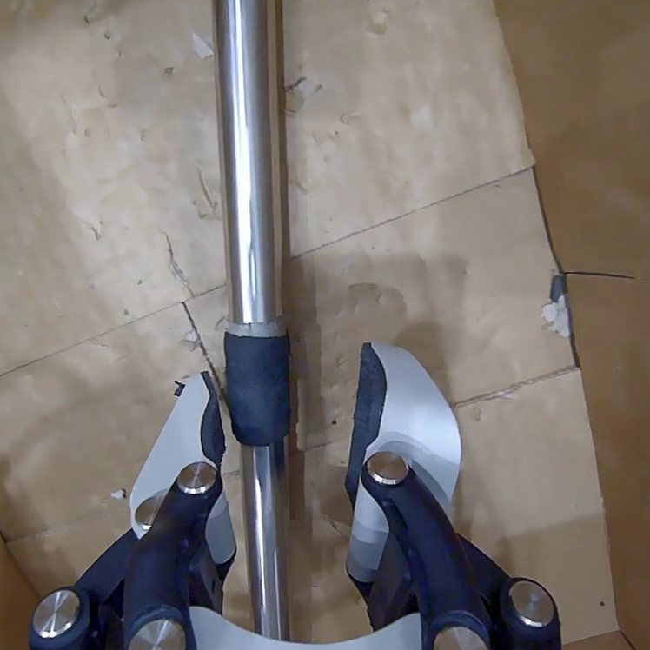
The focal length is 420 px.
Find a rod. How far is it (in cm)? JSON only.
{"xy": [245, 22], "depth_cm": 9.1}
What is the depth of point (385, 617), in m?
0.075
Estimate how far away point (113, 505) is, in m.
0.151
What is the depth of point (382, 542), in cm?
8.1
